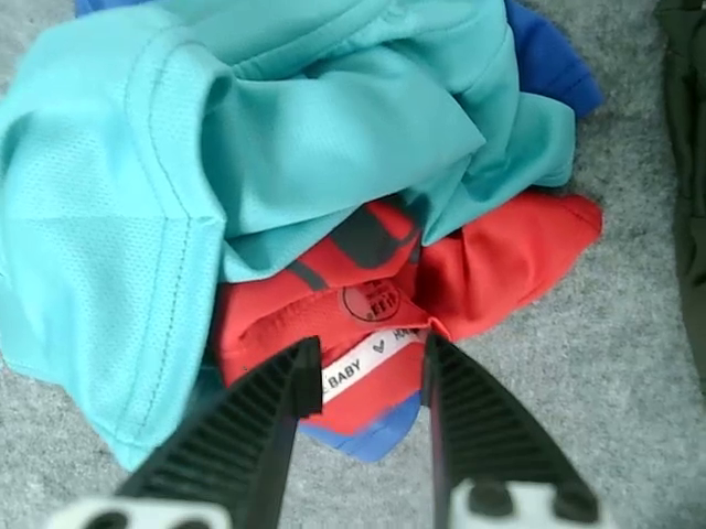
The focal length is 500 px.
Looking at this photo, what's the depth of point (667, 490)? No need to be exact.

0.24 metres.

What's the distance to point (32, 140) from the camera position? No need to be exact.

0.13 metres.

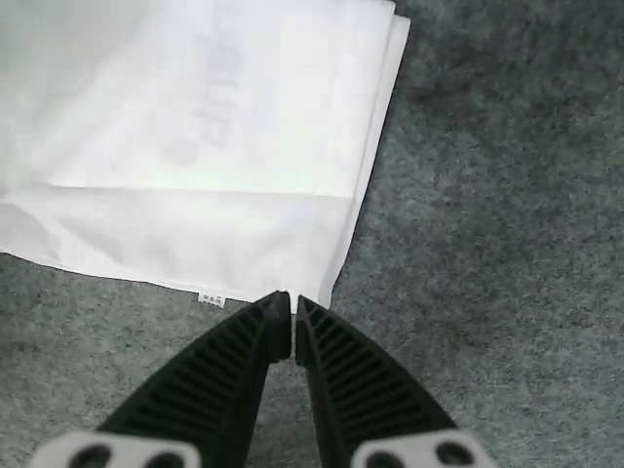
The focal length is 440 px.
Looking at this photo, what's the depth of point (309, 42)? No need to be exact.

0.19 metres.

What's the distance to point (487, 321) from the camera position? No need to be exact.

0.24 metres.

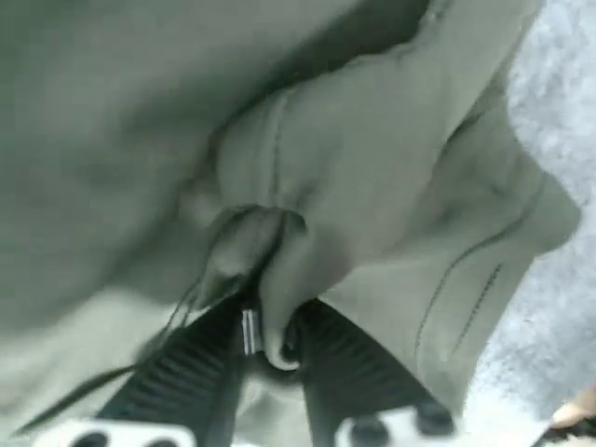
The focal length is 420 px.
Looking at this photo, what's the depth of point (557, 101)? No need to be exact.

0.12 metres.

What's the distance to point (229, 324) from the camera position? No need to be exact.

0.11 metres.

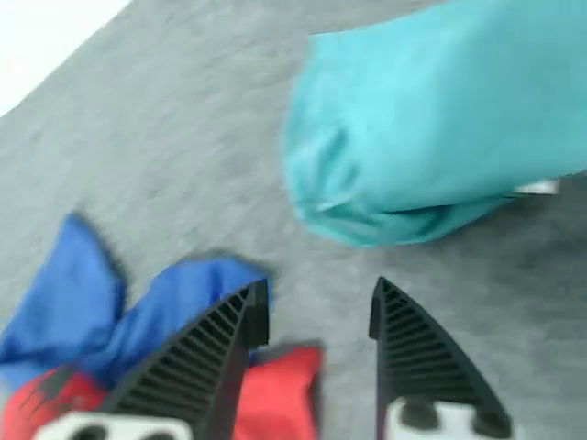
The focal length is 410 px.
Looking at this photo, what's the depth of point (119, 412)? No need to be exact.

0.08 metres.

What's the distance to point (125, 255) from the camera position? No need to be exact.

0.31 metres.

